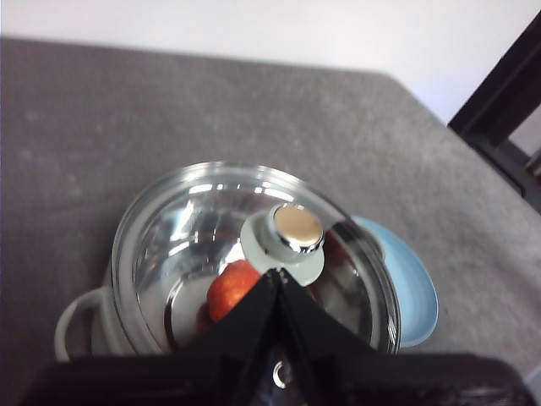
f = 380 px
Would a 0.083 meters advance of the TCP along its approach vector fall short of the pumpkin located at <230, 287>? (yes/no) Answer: yes
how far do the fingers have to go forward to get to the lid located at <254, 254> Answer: 0.13 meters.
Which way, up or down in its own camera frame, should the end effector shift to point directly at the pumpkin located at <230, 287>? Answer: It has to go down to point at the pumpkin located at <230, 287>.
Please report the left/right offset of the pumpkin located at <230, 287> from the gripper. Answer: From here, 0.04 meters to the left.
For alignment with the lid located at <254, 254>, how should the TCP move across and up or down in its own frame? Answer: To line the gripper up with the lid located at <254, 254> in its own frame, it should move 0.02 meters to the left and 0.06 meters down.
